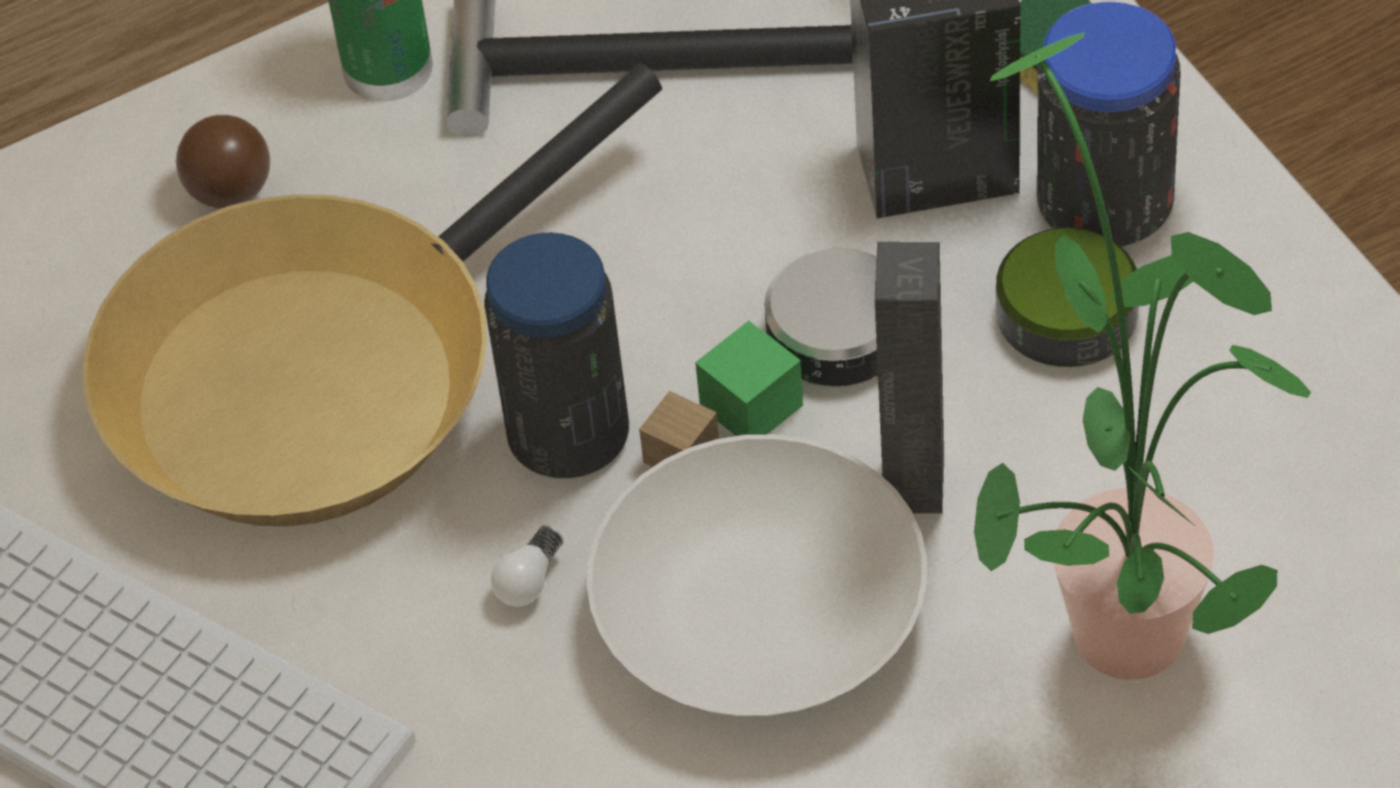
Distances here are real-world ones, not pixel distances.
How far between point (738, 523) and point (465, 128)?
1.159 ft

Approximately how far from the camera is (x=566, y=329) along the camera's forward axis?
2.172 m

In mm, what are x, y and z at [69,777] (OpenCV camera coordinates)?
(-350, 213, 2163)

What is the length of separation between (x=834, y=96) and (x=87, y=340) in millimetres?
494

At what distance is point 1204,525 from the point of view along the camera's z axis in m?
2.138

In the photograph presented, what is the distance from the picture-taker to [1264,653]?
2.179 meters

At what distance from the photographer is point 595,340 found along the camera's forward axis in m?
2.190

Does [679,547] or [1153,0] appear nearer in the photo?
[679,547]

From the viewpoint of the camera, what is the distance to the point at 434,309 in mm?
2351

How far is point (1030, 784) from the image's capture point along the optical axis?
213.7 centimetres

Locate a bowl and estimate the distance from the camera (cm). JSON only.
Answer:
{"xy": [757, 575], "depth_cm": 222.8}

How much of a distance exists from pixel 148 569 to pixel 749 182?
447 mm

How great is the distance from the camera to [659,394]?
7.600ft

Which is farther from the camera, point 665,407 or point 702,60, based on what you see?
point 702,60

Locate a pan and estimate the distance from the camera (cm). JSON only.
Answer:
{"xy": [308, 341], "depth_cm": 235.3}

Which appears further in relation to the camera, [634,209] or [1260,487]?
[634,209]

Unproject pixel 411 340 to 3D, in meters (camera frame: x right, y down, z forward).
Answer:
(-0.174, -0.032, 2.348)

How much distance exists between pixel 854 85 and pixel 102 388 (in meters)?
0.490

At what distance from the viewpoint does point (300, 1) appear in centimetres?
276.8
